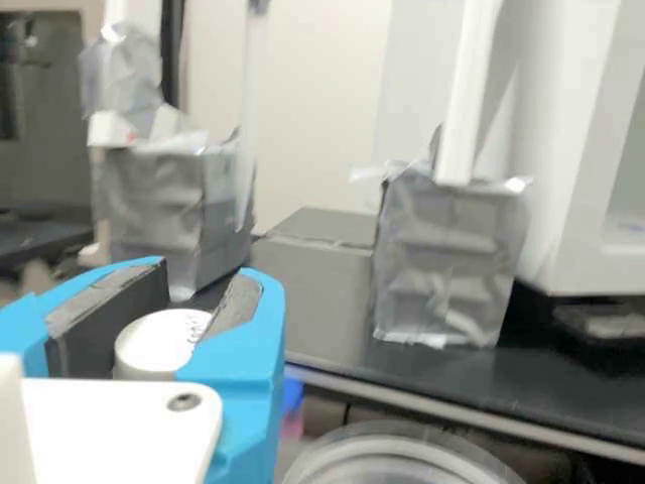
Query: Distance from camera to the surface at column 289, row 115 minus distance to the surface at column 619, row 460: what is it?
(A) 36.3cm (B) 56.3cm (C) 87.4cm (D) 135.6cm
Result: C
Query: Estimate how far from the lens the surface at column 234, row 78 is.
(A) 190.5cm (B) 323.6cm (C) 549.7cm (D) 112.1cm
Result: D
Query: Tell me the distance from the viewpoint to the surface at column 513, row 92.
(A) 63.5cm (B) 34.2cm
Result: B
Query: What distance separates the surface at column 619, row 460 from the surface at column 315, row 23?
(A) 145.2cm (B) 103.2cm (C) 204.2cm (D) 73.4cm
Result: B
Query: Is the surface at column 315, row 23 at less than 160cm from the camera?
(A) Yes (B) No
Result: A
